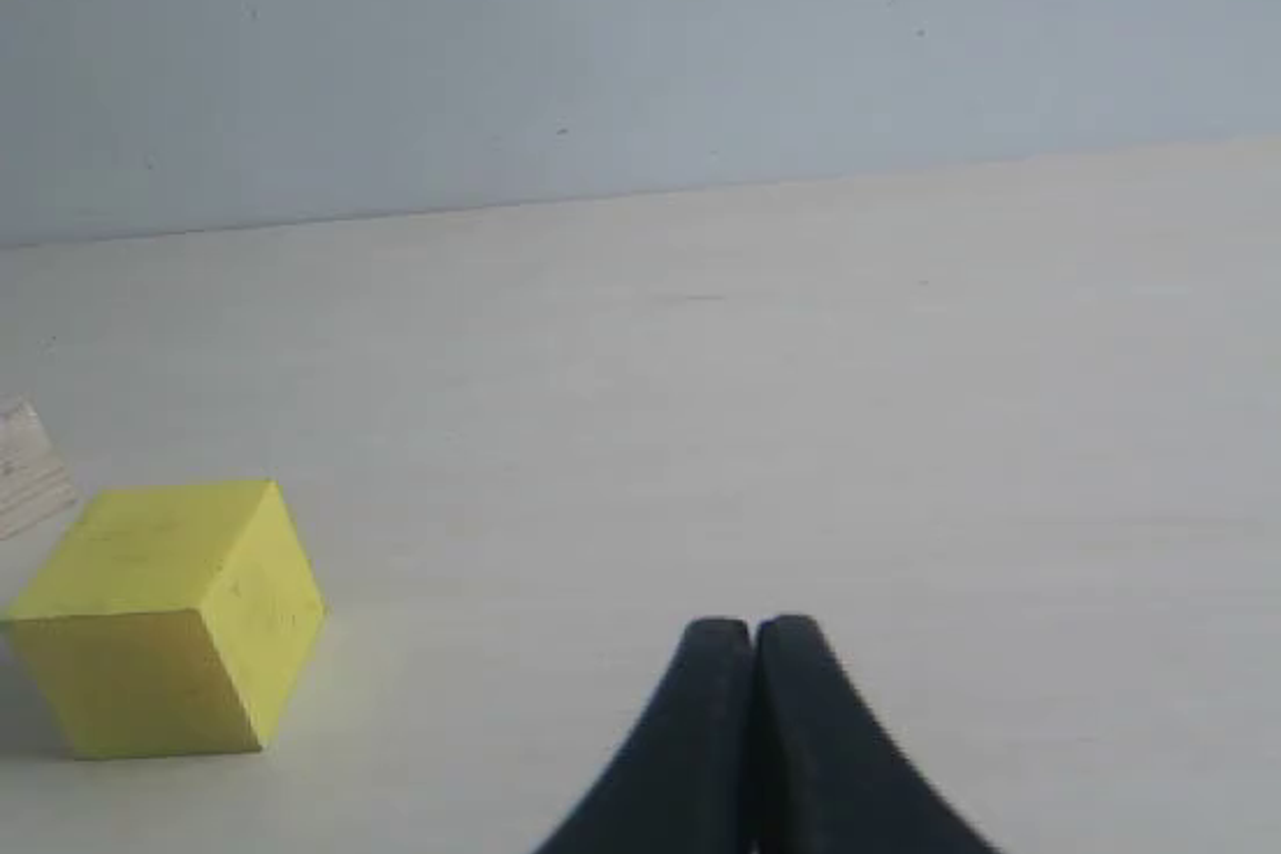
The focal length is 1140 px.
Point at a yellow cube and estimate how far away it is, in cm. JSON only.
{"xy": [170, 613], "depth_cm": 32.0}
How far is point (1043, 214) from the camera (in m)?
0.600
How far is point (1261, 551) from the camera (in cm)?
37.6
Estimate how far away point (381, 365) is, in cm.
54.0
